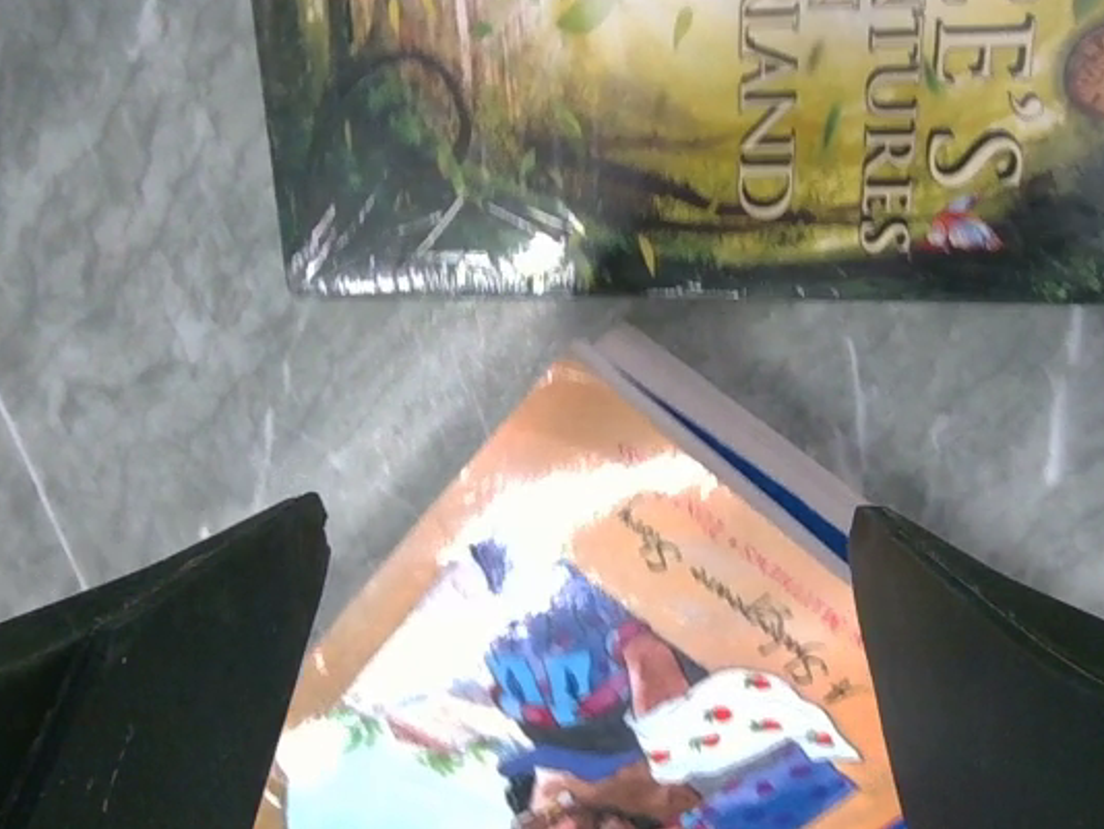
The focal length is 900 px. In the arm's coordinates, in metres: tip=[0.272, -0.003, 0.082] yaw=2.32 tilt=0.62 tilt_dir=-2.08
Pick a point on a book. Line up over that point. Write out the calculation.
Book: at (823, 106)
Going straight down, the gripper lands at: (631, 445)
Offset right in the image ~ 0.035 m
Offset up in the image ~ 0.067 m
Image right, in the arm's axes = (cos(yaw), sin(yaw)) = (cos(2.32), sin(2.32)) = (-0.681, 0.732)
Image up, in the arm's axes = (-sin(yaw), cos(yaw)) = (-0.732, -0.681)
Move = offset right * image right + offset up * image up = 0.035 * (-0.681, 0.732) + 0.067 * (-0.732, -0.681) = (-0.073, -0.020) m
New position = tip + move = (0.272, -0.003) + (-0.073, -0.020) = (0.199, -0.023) m
Length of the move = sqrt((-0.073)**2 + (-0.020)**2) = 0.076 m
Lined up to begin with (within 0.02 m)? 0.076 >= 0.02, so no
